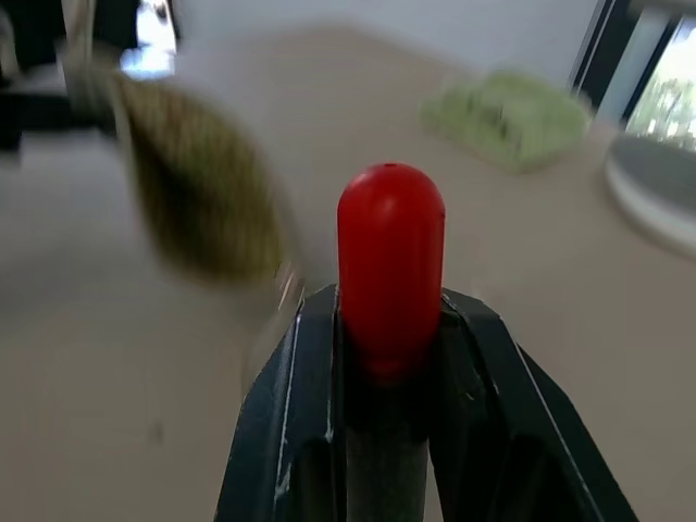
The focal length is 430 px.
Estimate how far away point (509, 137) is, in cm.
41.2
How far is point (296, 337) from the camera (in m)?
0.069
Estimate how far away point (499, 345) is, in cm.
6.7
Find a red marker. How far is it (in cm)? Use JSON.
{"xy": [389, 207], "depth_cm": 6.4}
